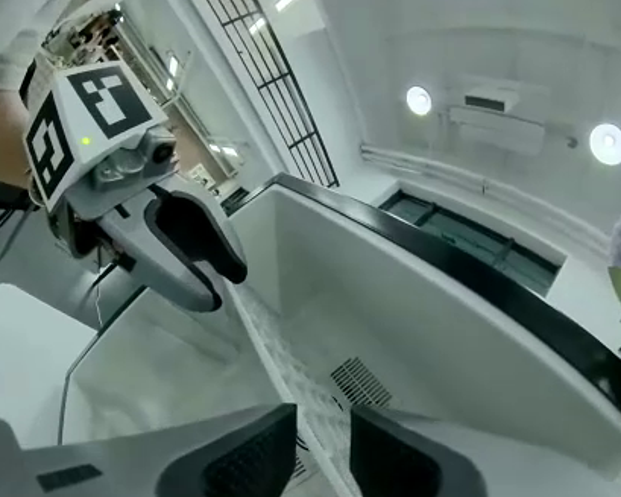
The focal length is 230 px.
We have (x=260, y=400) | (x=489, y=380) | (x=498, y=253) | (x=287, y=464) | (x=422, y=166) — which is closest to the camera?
(x=287, y=464)

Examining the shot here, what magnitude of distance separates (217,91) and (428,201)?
4454 mm

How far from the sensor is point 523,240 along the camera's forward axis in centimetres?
295.6

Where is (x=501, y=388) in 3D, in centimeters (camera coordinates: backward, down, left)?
(-9.2, 7.6, -11.3)

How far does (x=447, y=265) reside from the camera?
11.5cm

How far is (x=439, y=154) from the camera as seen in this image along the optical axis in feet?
13.801

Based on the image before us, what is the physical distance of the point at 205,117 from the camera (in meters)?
5.020

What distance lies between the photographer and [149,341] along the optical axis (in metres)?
0.266

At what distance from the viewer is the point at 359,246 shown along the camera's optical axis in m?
0.174

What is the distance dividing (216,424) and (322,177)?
214.39 inches

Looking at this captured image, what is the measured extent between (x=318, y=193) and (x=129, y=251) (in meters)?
0.165

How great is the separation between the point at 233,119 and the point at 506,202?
5.059 meters

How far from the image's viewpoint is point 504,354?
82mm

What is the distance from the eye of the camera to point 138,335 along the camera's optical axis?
10.10 inches

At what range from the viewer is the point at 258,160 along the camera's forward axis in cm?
469.4

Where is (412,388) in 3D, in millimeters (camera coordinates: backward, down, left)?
(-237, 172, -130)

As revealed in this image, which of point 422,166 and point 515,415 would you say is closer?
point 515,415

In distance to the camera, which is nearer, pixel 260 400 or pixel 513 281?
pixel 513 281

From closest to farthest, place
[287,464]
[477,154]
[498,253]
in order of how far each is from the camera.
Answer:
[287,464], [498,253], [477,154]

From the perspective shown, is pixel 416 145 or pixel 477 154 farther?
pixel 416 145

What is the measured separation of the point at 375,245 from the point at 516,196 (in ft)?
14.404

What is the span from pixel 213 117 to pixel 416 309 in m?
5.915

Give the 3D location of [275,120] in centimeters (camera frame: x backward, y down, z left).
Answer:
(-419.7, -242.5, 65.6)
